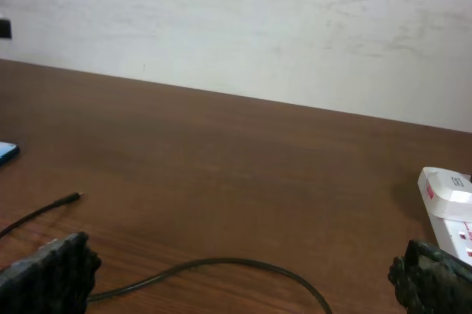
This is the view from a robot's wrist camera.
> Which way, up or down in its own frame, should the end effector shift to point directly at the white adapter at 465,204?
Down
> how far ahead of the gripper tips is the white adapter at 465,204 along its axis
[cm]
20 cm
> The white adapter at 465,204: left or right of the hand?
Right
